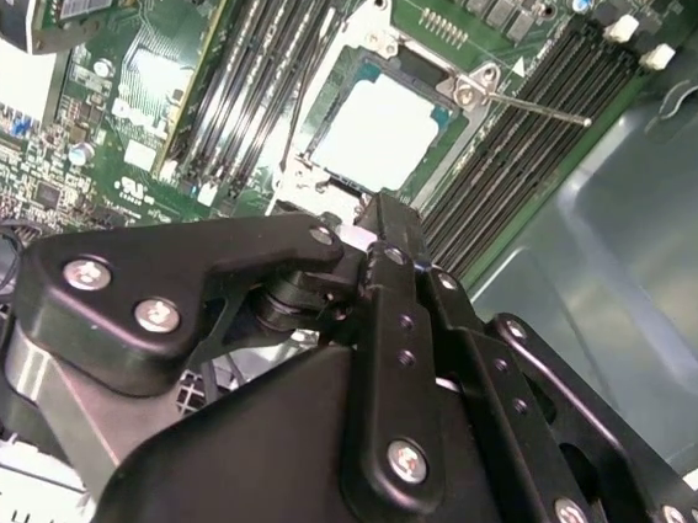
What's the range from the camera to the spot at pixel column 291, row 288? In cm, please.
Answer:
Roughly 10.6 centimetres.
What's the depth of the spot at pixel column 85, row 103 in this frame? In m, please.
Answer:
Somewhere near 0.224 metres.
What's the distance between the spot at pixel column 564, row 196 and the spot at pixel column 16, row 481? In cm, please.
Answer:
The distance is about 31.3 centimetres.
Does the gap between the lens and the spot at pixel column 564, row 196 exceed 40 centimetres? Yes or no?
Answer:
no
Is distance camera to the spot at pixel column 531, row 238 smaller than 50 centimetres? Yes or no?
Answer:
yes
